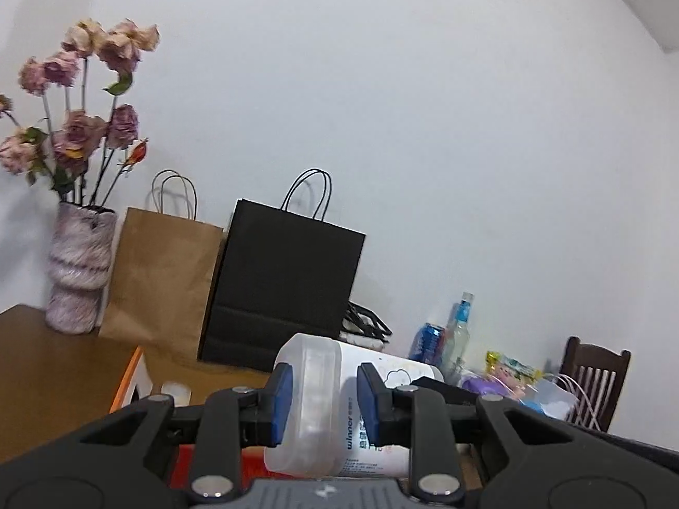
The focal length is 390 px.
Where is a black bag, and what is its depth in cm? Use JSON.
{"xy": [287, 267], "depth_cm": 72.6}
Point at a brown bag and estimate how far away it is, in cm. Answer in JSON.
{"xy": [166, 256], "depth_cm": 70.6}
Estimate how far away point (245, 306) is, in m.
0.714
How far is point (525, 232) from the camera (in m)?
1.004
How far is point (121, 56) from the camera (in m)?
0.406
